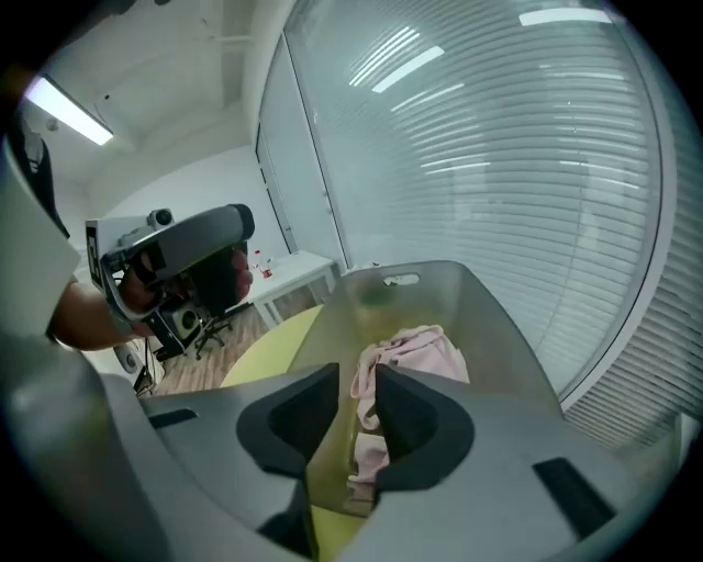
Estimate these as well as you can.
need distance the pink laundry at (x=423, y=352) to the basket at (x=494, y=330)
=> The actual distance between the pink laundry at (x=423, y=352) and the basket at (x=494, y=330) is close to 13.1 cm.
need distance the spot at pixel (x=209, y=343) to the spot at pixel (x=405, y=319)
=> The actual distance between the spot at pixel (x=209, y=343) and the spot at pixel (x=405, y=319) is close to 270.2 cm.
need distance the spot at pixel (x=347, y=427) to the spot at pixel (x=304, y=159)
=> The actual distance between the spot at pixel (x=347, y=427) and the spot at pixel (x=304, y=159) is close to 120.8 cm.
need distance the spot at pixel (x=493, y=369) to the spot at pixel (x=382, y=246)
=> The actual distance between the spot at pixel (x=493, y=369) and the spot at pixel (x=382, y=246) is close to 56.8 cm.
For this image, is the pink laundry at (x=423, y=352) less than 18 cm away from the camera? Return a boolean.
=> false
Need depth of the spot at pixel (x=493, y=369) from the camera.
=> The depth of the spot at pixel (x=493, y=369) is 18.4 cm.
Which is farther away in this picture, the spot at pixel (x=304, y=159) or the basket at (x=494, y=330)?
=> Between the spot at pixel (x=304, y=159) and the basket at (x=494, y=330), the one lying at greater depth is the spot at pixel (x=304, y=159).
From the camera, how far is the spot at pixel (x=405, y=319)?
=> Relative to the camera, the spot at pixel (x=405, y=319) sits at a depth of 37.6 cm.
